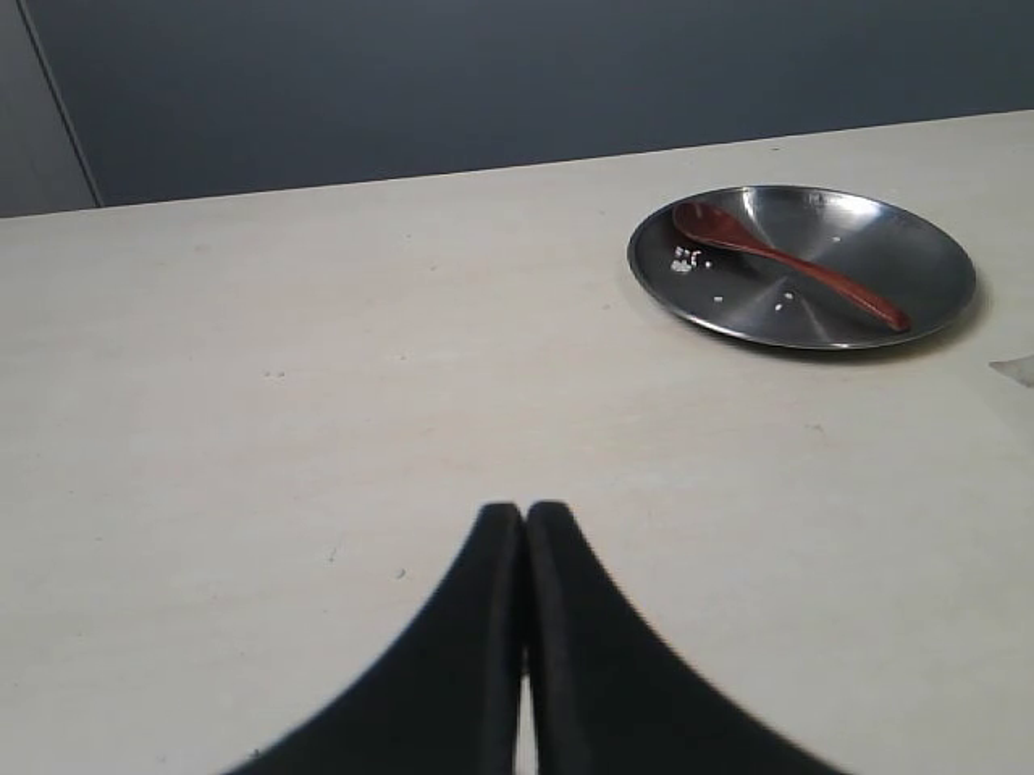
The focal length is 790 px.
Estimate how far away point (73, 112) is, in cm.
77.5
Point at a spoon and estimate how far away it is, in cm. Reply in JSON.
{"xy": [840, 286], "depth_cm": 45.5}
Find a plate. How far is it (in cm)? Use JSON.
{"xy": [923, 257], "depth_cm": 48.3}
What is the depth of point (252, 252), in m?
0.554
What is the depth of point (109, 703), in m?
0.282
